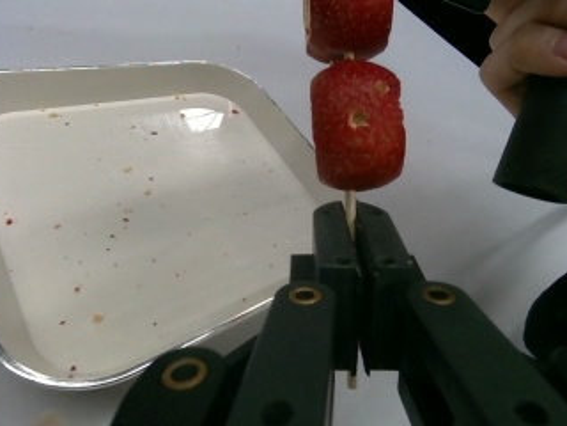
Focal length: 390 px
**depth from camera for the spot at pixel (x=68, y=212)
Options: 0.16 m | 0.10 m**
0.16 m

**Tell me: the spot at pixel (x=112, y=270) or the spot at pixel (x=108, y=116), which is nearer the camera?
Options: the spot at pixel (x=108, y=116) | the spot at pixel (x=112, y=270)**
the spot at pixel (x=112, y=270)

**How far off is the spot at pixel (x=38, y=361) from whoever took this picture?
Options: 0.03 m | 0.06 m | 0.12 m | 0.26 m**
0.12 m

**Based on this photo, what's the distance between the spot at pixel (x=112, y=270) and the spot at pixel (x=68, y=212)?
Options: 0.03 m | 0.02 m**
0.03 m

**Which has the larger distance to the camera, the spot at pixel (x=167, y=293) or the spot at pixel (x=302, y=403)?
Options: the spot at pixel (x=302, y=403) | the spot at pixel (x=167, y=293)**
the spot at pixel (x=167, y=293)

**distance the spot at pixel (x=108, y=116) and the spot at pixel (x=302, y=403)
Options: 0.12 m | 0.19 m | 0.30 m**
0.19 m

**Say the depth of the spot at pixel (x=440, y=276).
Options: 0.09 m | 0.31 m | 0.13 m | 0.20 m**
0.20 m

